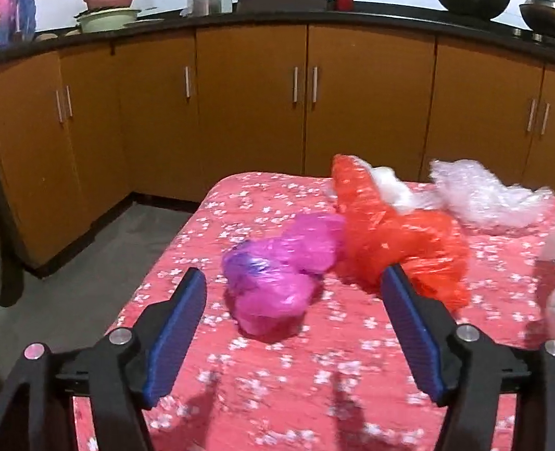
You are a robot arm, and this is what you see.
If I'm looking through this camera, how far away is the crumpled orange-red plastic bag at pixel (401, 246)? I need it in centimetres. 22.1 cm.
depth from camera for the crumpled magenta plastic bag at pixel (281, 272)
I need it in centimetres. 20.0 cm.
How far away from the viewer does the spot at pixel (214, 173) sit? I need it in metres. 1.156 m.
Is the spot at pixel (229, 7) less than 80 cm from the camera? Nope.
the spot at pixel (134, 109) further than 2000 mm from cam Nope.
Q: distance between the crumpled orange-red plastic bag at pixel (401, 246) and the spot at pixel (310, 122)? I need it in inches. 31.9 in.
